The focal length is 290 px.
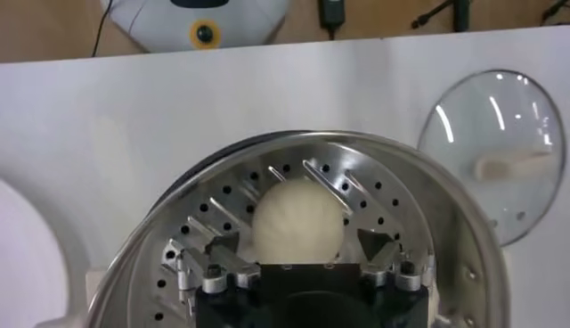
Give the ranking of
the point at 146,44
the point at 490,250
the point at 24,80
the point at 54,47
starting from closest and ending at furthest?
the point at 490,250 < the point at 24,80 < the point at 146,44 < the point at 54,47

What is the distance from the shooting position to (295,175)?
0.249 m

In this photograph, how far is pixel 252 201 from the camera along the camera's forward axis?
242 millimetres

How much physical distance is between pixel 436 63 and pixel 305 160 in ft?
1.074

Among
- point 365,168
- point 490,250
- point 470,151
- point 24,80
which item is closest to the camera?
point 490,250

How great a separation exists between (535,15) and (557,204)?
1.222 m

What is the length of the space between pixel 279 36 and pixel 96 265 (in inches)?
37.18

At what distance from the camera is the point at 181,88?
14.27 inches

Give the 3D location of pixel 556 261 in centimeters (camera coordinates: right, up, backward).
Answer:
(48.6, -16.6, -52.6)

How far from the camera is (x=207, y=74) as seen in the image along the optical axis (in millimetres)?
368

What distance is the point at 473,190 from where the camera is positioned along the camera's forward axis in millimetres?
471

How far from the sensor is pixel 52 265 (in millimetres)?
329

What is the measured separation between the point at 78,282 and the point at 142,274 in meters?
0.200

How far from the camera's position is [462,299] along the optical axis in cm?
25.3

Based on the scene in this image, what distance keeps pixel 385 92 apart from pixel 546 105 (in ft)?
0.999

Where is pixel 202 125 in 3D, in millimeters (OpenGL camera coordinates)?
(-108, 56, -373)

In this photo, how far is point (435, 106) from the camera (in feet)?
1.473

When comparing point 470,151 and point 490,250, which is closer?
point 490,250

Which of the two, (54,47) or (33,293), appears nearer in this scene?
(33,293)

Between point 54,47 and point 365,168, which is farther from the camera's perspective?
point 54,47

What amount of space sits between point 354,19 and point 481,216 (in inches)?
43.14

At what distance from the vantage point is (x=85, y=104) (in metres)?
0.340

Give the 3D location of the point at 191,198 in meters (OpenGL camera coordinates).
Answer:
(-0.075, -0.022, -0.228)
